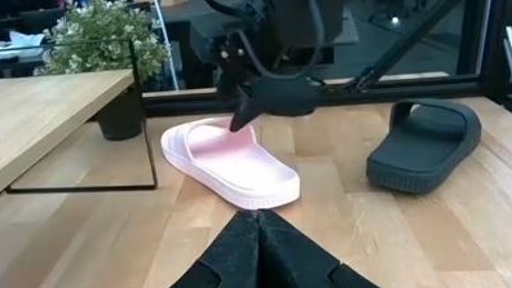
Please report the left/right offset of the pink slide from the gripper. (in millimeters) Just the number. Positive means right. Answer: -11
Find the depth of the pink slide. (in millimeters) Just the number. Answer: 528
